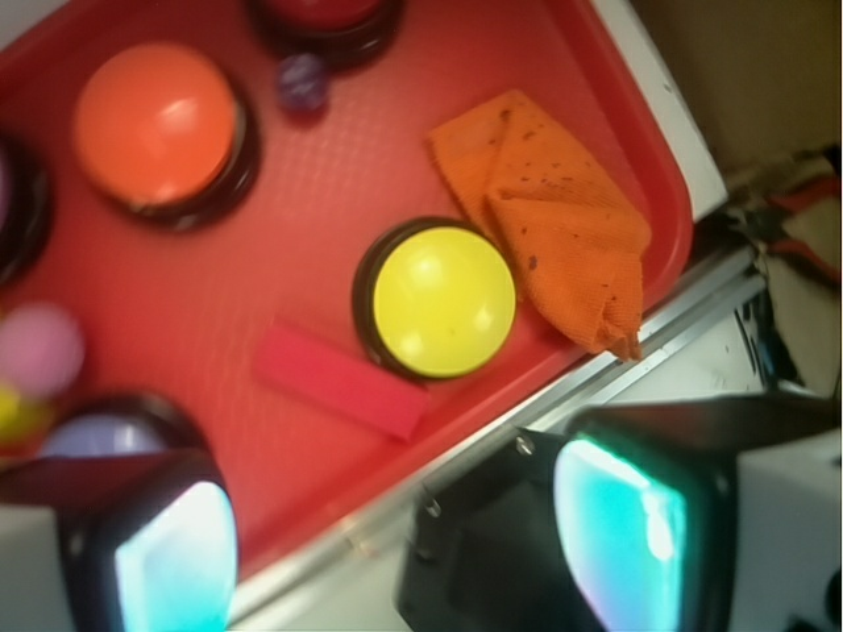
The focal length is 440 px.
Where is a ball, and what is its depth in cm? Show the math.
Position in the image: (303, 82)
Edge pixels: (302, 54), (302, 113)
Apparent size = 113 - 54 = 59 px
Actual size ~ 2.7 cm
Depth = focal length * actual size / apparent size = 440 * 2.7 / 59 = 20.1 cm
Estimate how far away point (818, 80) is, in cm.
20.3
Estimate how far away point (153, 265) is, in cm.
22.0
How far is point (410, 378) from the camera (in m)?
0.233
